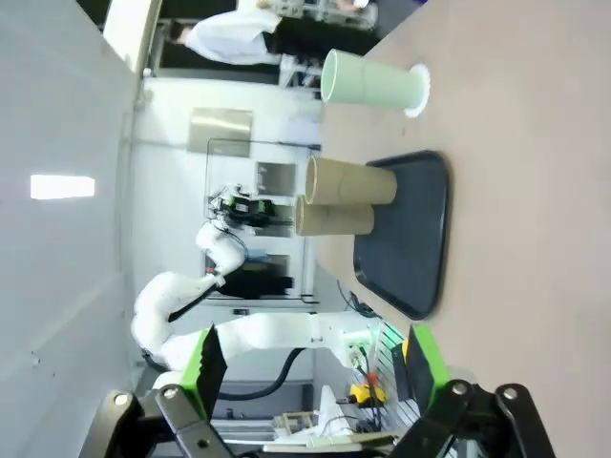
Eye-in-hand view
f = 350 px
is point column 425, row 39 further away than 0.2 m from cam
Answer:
yes
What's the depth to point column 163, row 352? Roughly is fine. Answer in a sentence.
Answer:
Point column 163, row 352 sits about 0.9 m away.
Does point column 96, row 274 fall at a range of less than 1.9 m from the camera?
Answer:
no
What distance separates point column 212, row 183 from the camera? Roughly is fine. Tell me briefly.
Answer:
4.0 m, roughly.
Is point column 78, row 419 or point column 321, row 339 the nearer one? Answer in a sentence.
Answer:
Point column 321, row 339 is the nearer one.
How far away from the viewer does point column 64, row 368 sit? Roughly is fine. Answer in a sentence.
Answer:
The depth is 2.1 m.
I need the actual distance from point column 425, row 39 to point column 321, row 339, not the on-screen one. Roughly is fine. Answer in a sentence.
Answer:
That's roughly 0.8 m.
